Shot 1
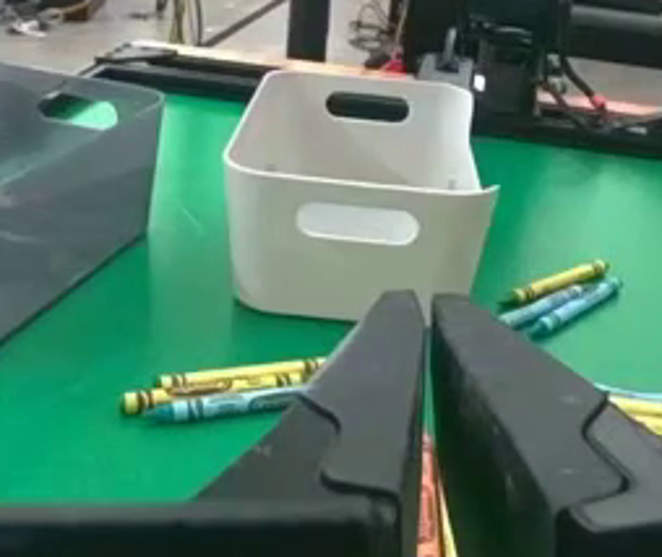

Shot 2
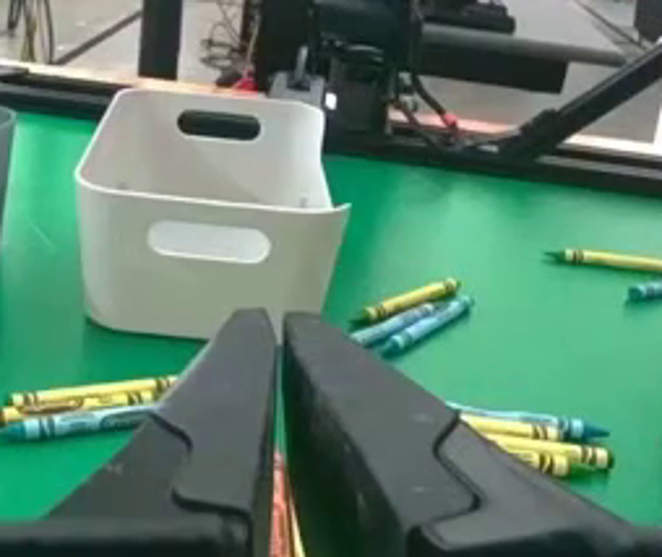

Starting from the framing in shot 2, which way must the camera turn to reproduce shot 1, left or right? left
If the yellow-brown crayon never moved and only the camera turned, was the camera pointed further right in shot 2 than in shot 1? yes
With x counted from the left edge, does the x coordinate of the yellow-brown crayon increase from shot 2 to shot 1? yes
